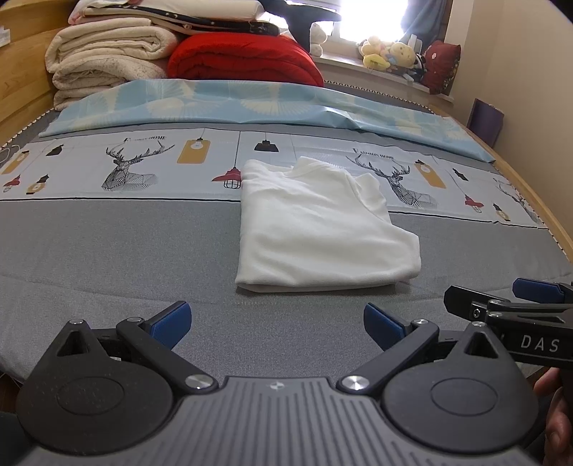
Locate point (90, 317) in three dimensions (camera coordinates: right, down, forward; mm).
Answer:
(-232, 95, 260)

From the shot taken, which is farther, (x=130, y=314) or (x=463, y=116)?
(x=463, y=116)

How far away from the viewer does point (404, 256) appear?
33.5 cm

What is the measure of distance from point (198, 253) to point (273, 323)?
0.469ft

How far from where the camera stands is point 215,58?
740 mm

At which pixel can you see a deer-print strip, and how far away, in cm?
(143, 168), 49.8 cm

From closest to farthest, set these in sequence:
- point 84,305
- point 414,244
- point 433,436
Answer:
point 433,436
point 84,305
point 414,244

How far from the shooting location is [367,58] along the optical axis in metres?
1.19

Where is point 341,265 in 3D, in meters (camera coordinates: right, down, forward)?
(0.080, 0.032, 0.332)

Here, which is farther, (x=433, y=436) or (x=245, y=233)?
(x=245, y=233)

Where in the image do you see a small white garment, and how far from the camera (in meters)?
(315, 229), 0.355 meters

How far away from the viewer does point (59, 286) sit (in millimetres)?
277

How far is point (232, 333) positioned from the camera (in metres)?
0.28

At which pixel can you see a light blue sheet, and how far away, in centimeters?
(250, 104), 76.2 centimeters

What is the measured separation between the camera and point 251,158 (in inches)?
22.34

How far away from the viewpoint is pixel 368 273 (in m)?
0.33

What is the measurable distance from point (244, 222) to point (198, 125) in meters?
0.47

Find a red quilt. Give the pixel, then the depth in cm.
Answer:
(243,59), 75.3 cm

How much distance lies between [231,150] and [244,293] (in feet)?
1.25

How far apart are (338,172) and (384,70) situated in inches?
49.51

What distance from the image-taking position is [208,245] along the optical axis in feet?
1.22
